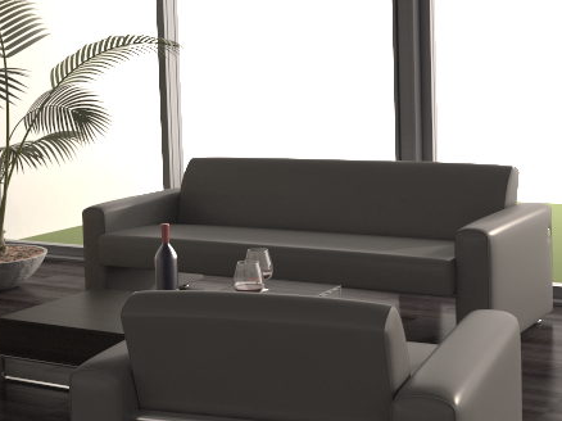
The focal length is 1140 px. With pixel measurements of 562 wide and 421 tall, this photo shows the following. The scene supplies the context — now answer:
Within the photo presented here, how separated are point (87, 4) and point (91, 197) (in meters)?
1.46

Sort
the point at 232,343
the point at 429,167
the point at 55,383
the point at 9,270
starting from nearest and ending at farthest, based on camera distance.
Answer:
1. the point at 232,343
2. the point at 55,383
3. the point at 429,167
4. the point at 9,270

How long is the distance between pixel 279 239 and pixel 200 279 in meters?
1.22

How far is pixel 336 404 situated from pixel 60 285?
13.2 feet

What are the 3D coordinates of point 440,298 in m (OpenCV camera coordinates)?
(0.80, 0.44, 5.75)

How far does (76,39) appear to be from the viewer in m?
8.39

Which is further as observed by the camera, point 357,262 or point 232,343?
point 357,262

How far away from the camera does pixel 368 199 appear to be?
5433 mm

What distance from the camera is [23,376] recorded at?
458cm

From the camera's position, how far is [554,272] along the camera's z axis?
629 cm

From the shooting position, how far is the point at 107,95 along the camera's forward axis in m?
8.74

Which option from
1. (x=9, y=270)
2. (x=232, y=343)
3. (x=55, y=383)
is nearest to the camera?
(x=232, y=343)

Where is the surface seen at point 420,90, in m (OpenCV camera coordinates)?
(0.71, -0.61, 5.79)

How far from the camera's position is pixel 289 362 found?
2.55 meters

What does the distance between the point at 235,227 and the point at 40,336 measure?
1.44 m

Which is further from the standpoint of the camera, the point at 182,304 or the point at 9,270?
the point at 9,270

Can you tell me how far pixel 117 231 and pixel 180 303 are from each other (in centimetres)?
296

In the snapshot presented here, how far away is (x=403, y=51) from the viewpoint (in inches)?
227

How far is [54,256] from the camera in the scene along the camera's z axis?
282 inches

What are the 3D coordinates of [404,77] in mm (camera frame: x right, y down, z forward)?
(631, -678, 5770)

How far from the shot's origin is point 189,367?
2656 mm

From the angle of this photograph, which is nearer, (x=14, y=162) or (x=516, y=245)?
(x=516, y=245)

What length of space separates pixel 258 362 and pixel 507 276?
231 centimetres
